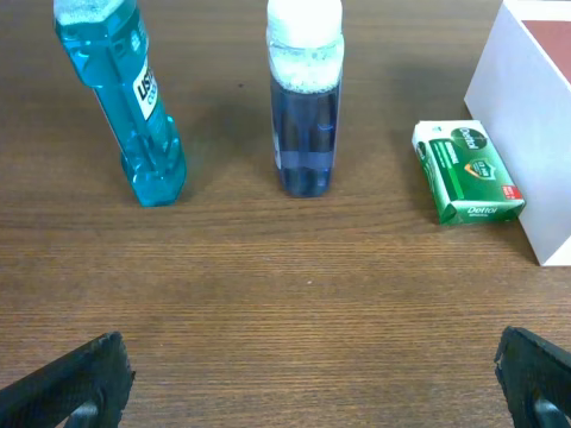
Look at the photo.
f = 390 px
When the surface at column 380, row 114 and the surface at column 504, row 359 are compared by distance to the camera, the closer is the surface at column 504, row 359.
The distance of the surface at column 533, row 205 from the surface at column 380, row 114 is about 0.157 meters.
From the viewpoint, the surface at column 186, row 187 is farther than the surface at column 77, row 334 by approximately 0.071 meters.
The estimated distance from the surface at column 186, row 187 to the surface at column 55, row 209 is 0.091 meters.
